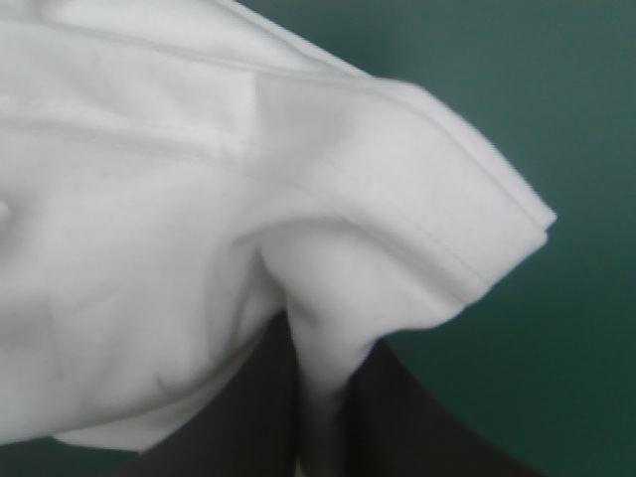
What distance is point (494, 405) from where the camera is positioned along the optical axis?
0.574 ft

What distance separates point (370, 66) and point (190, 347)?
9.0 cm

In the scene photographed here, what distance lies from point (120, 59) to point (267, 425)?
0.254 ft

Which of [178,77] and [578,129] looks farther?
[578,129]

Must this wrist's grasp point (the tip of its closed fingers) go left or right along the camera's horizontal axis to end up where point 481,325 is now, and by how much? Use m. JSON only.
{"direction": "right", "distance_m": 0.054}

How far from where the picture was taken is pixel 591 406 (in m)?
0.17

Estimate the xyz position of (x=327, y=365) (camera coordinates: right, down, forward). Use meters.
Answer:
(0.002, 0.028, 0.091)

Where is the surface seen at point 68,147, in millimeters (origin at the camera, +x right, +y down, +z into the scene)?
(-52, -14, 104)

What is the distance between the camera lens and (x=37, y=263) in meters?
0.10

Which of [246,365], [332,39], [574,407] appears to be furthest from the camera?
[574,407]

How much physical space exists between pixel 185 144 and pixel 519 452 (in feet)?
0.53

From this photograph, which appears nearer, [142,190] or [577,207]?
[142,190]

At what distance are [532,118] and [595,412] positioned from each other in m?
0.11

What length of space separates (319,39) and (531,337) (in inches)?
4.65

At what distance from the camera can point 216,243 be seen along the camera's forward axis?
0.11 metres

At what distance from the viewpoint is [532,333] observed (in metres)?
0.17

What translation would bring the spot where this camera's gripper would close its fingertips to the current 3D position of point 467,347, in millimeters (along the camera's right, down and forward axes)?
(50, 13, 46)

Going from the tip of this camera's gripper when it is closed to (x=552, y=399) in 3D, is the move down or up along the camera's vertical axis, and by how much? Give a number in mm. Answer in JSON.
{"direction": "down", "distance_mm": 32}

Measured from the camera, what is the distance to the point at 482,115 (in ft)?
0.47

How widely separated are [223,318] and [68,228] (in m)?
0.04

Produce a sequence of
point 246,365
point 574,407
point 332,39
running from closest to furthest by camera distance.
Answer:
point 246,365, point 332,39, point 574,407

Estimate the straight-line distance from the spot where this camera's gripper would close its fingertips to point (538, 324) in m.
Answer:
0.08

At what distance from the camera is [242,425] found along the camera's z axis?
71 mm

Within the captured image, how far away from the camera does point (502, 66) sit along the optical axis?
0.457 feet

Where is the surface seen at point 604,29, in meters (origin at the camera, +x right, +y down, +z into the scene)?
(0.079, -0.051, 0.136)

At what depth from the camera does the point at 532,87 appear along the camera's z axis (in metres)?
0.14

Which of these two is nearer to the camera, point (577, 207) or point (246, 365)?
point (246, 365)
